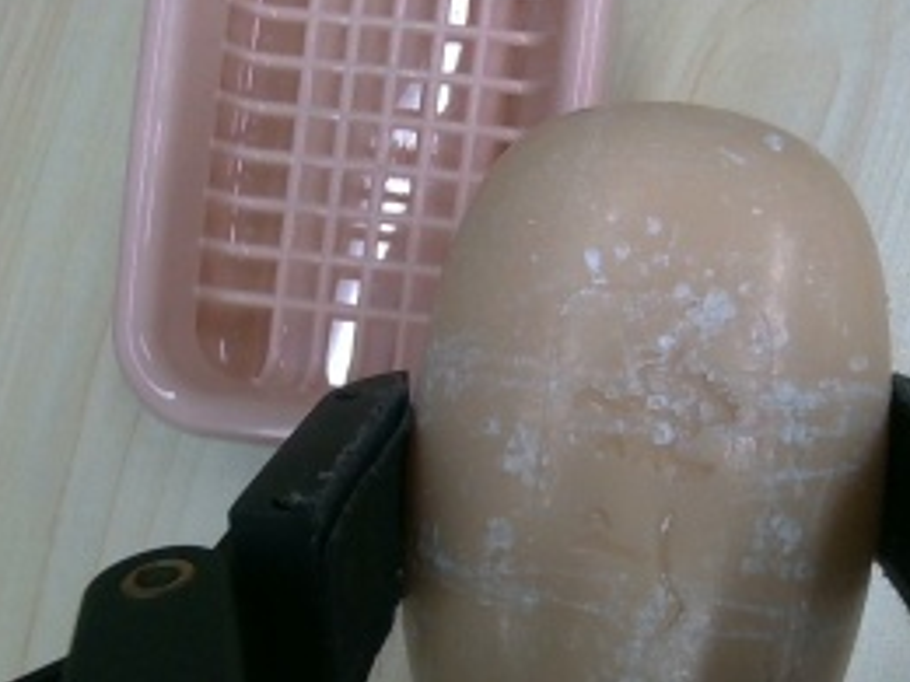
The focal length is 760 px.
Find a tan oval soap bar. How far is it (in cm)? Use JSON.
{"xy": [656, 386], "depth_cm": 7.6}
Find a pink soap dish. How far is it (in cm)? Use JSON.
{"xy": [344, 78], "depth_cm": 15.6}
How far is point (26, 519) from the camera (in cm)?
17.5
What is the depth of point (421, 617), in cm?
8.5
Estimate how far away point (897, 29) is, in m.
0.165
